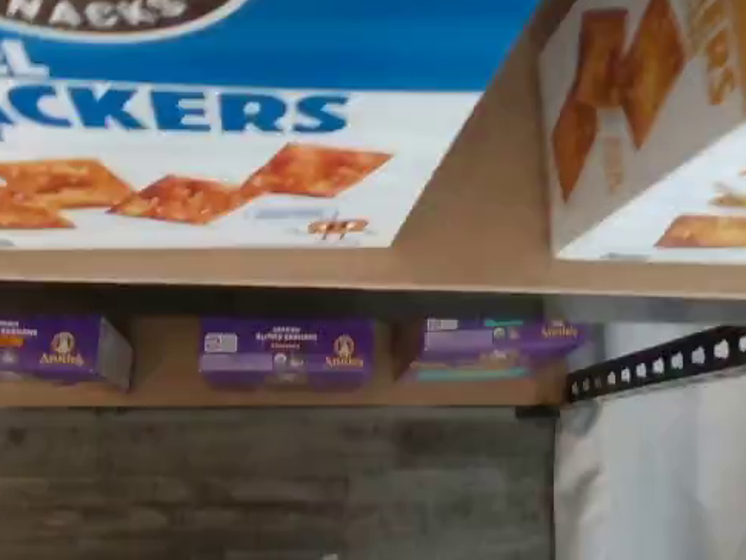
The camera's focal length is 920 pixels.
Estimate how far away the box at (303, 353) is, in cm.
72.6
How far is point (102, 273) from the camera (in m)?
0.29
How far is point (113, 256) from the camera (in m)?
0.29
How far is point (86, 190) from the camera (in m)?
0.23
